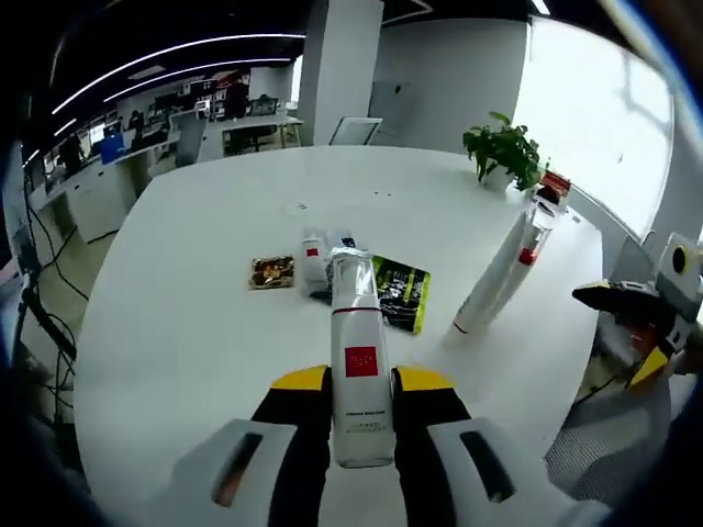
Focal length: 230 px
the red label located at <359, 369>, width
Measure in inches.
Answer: approximately 0.6 inches
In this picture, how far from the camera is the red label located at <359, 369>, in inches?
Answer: approximately 3.9 inches
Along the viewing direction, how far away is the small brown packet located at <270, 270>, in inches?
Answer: approximately 12.8 inches
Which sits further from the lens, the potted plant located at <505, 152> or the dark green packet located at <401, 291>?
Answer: the potted plant
